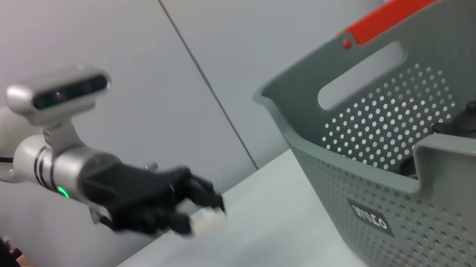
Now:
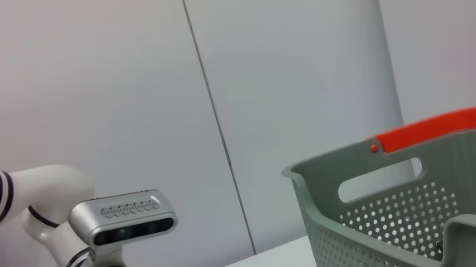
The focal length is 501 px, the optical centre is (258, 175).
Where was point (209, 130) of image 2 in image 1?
[178, 55]
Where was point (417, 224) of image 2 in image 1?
[407, 112]
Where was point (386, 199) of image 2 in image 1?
[371, 94]
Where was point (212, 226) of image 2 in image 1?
[207, 153]
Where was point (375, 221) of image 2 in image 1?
[363, 121]
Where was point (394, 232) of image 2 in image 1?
[384, 126]
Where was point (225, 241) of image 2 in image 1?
[224, 164]
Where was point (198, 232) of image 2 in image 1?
[195, 162]
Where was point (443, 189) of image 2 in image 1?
[428, 68]
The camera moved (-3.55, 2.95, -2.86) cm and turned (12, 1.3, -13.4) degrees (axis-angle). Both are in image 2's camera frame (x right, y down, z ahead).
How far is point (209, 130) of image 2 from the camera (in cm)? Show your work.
Match in image 1: (178, 55)
Lens distortion: small
Corrected for the turn = (178, 55) rotated by (-12, -1.3, 13.4) degrees = (186, 145)
Parallax in x = 186 - 209 = -23 px
Pixels from centre = 186 - 258 = -72 px
Depth = (focal length · move right - pixels from centre · move ahead) / parallax = (501 · (-3.55) - (-72) · (-2.86)) / (-23) = (-1778.55 - 205.92) / (-23) = -1984.47 / (-23) = 86.3 cm
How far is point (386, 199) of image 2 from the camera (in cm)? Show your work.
Match in image 1: (371, 94)
Lens distortion: small
Corrected for the turn = (371, 94) rotated by (-12, -1.3, 13.4) degrees = (362, 226)
Parallax in y = 226 - 199 = 27 px
Pixels from centre = 226 - 175 = 51 px
Depth = (focal length · move down - pixels from centre · move ahead) / parallax = (501 · 2.95 - 51 · (-2.86)) / 27 = (1477.95 - (-145.86)) / 27 = 1623.81 / 27 = 60.1 cm
